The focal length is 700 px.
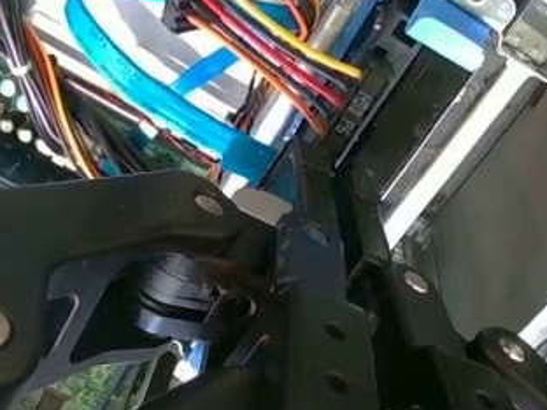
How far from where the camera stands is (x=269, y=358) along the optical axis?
90 mm

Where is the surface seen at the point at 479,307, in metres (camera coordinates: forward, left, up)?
(0.245, -0.073, -0.036)

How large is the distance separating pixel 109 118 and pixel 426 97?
153mm

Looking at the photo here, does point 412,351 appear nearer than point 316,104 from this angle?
Yes

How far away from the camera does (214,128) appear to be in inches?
6.42

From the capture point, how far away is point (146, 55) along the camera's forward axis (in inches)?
12.63

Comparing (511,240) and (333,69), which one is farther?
(511,240)

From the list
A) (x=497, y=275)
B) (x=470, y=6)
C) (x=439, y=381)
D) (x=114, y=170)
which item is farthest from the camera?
(x=114, y=170)

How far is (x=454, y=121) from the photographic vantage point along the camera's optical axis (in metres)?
0.16

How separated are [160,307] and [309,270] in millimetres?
25

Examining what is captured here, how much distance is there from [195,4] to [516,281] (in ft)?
0.45

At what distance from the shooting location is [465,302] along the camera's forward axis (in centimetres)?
25.7

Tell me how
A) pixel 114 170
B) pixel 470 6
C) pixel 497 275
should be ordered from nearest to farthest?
pixel 470 6, pixel 497 275, pixel 114 170

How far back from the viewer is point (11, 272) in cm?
8.2

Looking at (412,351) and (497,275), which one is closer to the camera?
(412,351)

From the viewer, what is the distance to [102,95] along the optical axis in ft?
0.90

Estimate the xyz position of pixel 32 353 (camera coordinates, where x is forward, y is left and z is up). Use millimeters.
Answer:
(74, 26, -16)

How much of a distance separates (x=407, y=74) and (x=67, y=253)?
94mm

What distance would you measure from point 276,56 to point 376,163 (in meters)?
0.04

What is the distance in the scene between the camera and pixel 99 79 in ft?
0.91

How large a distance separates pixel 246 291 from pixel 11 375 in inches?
1.93

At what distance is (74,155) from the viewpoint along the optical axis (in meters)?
0.27

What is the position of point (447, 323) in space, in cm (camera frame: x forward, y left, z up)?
(12.1, -3.1, -2.1)
